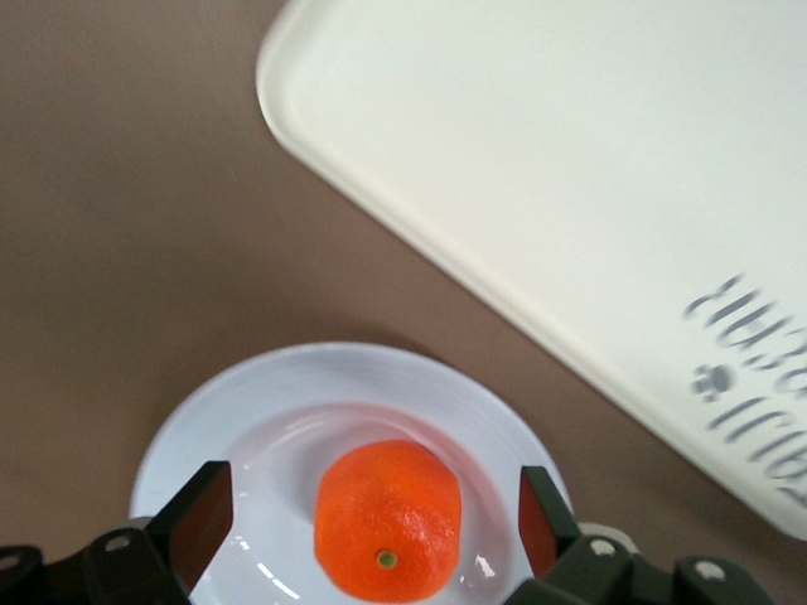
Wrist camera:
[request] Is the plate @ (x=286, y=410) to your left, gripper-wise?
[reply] Yes
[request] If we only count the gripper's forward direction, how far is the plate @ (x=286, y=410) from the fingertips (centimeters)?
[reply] 7.1 cm
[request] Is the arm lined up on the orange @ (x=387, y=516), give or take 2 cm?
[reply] No
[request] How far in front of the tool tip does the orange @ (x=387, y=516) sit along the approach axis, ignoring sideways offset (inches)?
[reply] 1.6 in
